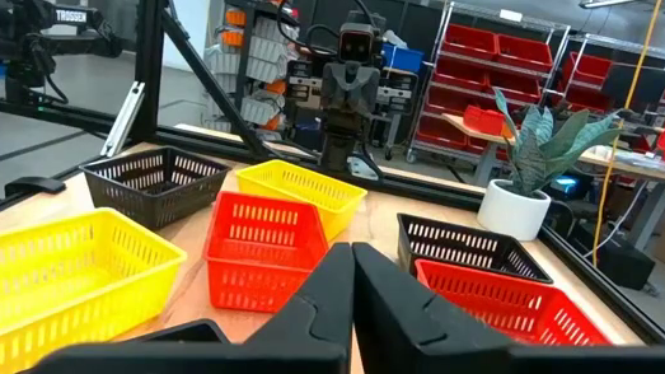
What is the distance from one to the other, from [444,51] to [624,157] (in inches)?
83.79

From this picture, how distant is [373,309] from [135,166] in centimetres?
51.3

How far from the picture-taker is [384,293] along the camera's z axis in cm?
7.5

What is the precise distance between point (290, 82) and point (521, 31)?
4.425m

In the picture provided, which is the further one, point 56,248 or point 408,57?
point 408,57

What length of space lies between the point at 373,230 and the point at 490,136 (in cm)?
197.3

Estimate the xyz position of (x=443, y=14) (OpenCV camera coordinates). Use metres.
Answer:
(1.094, -1.711, 4.155)

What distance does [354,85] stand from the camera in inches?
21.00

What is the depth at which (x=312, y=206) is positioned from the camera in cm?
46.8

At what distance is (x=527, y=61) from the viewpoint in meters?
4.121

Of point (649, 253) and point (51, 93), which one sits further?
point (649, 253)

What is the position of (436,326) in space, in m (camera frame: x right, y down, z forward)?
(0.016, 0.021, 0.063)

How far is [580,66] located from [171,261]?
4836mm

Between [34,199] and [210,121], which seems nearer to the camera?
[34,199]

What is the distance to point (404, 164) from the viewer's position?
4345 mm

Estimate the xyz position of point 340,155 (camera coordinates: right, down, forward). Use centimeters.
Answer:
(1.3, -5.6, 74.2)

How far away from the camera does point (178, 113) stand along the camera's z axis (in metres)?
4.010

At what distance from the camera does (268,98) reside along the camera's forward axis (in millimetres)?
2862

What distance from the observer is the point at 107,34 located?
0.901 m

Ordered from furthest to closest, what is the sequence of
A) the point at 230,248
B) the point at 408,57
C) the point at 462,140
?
the point at 462,140
the point at 408,57
the point at 230,248

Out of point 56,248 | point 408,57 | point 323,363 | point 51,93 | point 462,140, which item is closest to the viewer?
point 323,363

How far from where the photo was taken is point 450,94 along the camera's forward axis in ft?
14.053

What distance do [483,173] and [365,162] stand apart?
227.7 centimetres
